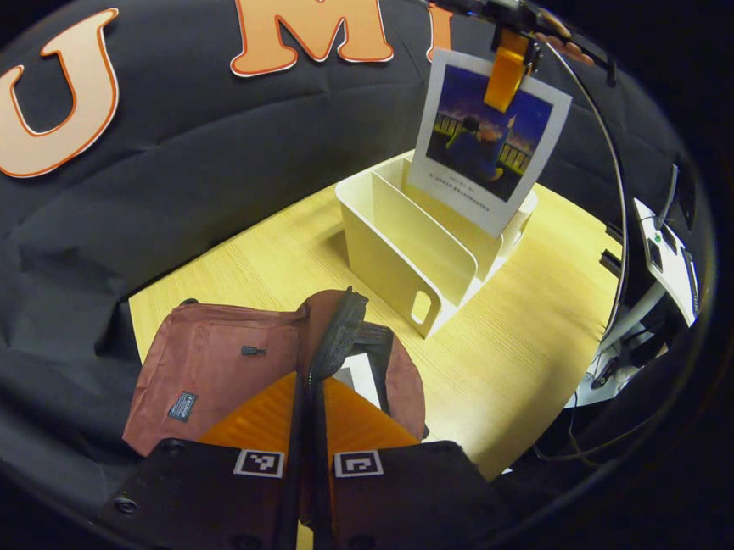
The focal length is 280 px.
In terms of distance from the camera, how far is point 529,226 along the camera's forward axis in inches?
23.95

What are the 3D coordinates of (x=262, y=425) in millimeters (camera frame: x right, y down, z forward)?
(-36, 66, 84)

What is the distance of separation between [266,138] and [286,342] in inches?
16.30

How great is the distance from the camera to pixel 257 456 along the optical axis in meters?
0.06

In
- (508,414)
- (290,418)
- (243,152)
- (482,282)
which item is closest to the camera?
(290,418)

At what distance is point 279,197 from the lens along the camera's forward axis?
58.7cm

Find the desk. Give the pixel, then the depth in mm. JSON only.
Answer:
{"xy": [524, 358], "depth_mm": 415}

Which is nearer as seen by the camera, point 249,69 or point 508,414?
point 249,69

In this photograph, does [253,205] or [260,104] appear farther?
[253,205]

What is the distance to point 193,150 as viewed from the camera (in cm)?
34.1

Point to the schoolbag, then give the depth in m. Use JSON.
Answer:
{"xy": [219, 366], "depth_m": 0.322}

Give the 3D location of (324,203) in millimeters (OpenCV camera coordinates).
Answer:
(-103, -208, 667)

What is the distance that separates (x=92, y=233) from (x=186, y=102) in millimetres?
326

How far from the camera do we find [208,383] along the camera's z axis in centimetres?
30.2

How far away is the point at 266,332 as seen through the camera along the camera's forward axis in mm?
369

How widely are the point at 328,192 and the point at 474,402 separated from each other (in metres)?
0.64

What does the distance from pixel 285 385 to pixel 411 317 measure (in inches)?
13.60

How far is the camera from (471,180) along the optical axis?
1.094ft

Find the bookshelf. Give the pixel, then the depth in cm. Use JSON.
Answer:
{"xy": [406, 243], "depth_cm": 48.4}

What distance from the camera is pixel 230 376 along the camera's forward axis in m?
0.32
